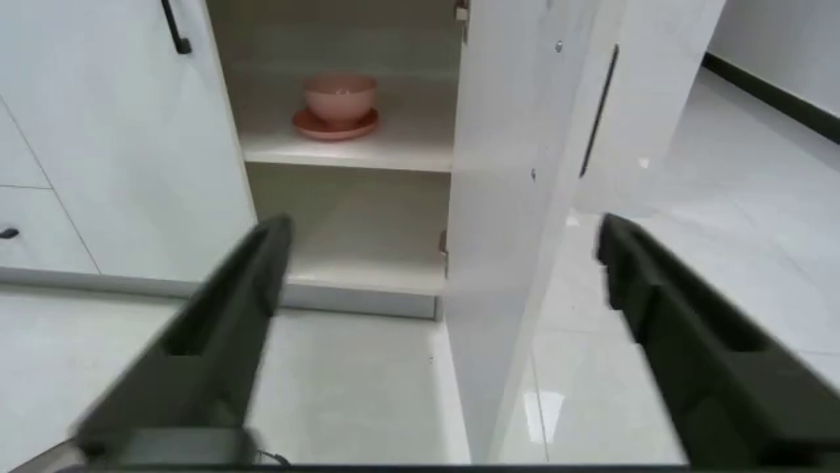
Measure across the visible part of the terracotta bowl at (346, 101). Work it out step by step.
Real size ≈ 12.2 cm
Edge pixels: (306, 101), (373, 101)
Size in pixels = 373 − 306 = 67 px
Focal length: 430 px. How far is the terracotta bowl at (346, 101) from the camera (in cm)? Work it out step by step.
Distance = focal length × real size / size in pixels = 430 × 12.2 / 67 = 78.3 cm
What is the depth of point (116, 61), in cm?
63.7
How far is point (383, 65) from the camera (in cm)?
106.6
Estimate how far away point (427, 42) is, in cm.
100.8
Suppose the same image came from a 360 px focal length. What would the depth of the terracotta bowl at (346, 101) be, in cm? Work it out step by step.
Distance = focal length × real size / size in pixels = 360 × 12.2 / 67 = 65.6 cm
